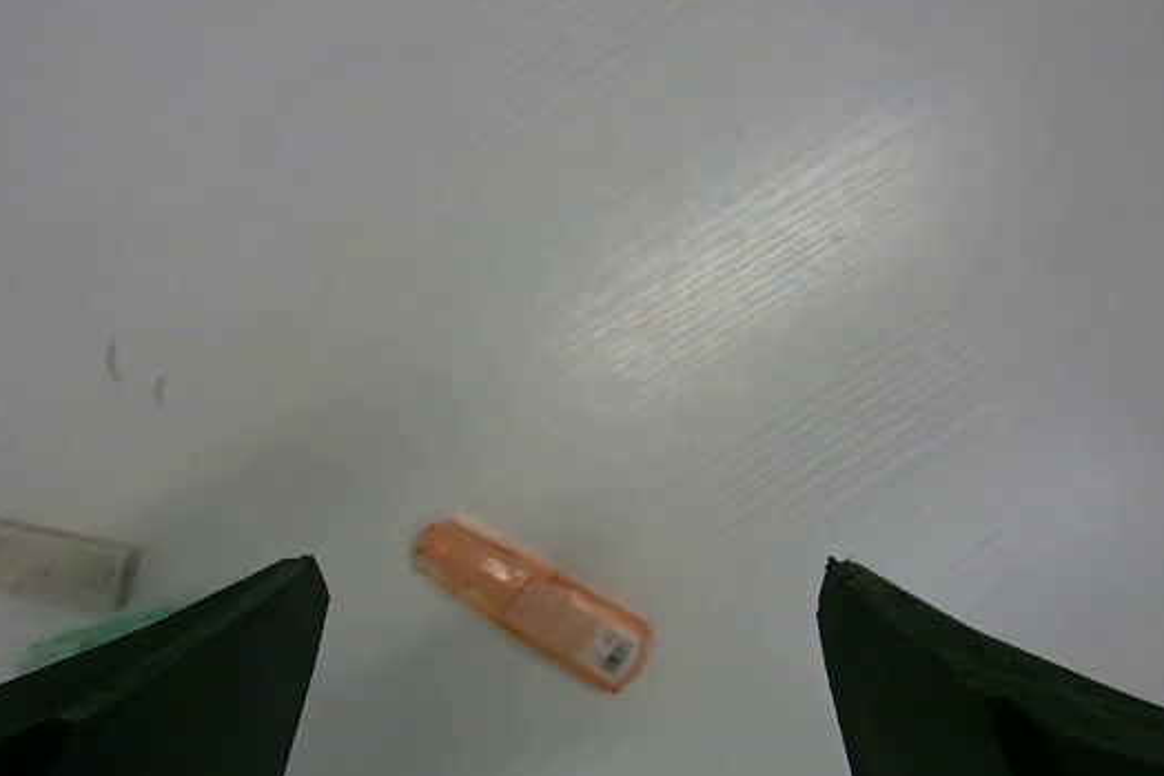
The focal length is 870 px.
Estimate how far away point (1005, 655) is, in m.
0.098
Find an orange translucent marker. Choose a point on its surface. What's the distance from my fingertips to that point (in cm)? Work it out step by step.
Where the fingertips would meet: at (563, 579), depth: about 14.9 cm
Orange translucent marker: at (533, 601), depth: about 28.6 cm
Forward = object depth - fingertip depth = 28.6 - 14.9 = 13.7 cm
Right of the fingertips: about -1.6 cm
Down from the fingertips: about 2.5 cm
Total distance = sqrt(forward^2 + right^2 + down^2) = sqrt(13.7^2 + (-1.6)^2 + 2.5^2) = 14.0 cm
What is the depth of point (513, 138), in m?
0.284
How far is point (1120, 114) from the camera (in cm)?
30.7
